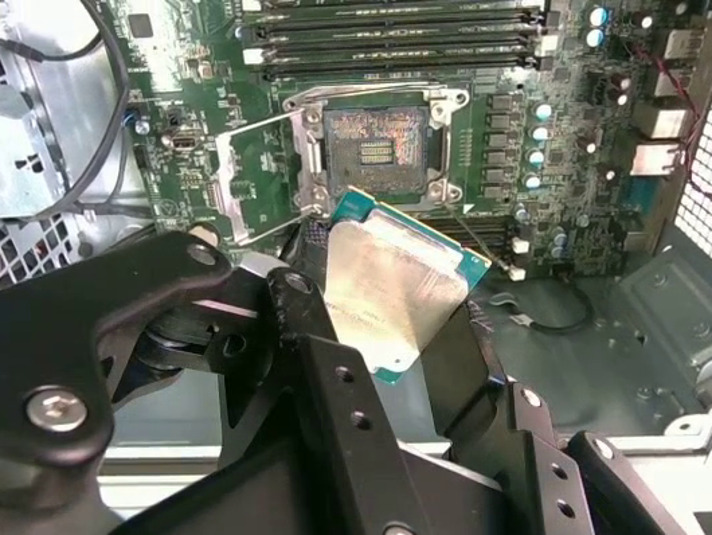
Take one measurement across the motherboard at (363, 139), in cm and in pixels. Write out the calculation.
Real size ≈ 30.2 cm
Endpoints: (133, 139), (679, 139)
Size in the image = 679 − 133 = 546 px
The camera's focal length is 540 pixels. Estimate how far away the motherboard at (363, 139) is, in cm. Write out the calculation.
Distance from the camera = focal length × real size / size in the image = 540 × 30.2 / 546 = 29.9 cm
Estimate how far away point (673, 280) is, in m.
0.275
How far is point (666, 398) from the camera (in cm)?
24.9
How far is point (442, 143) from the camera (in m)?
0.305
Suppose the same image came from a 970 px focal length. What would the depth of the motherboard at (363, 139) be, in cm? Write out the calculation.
Distance from the camera = focal length × real size / size in the image = 970 × 30.2 / 546 = 53.7 cm
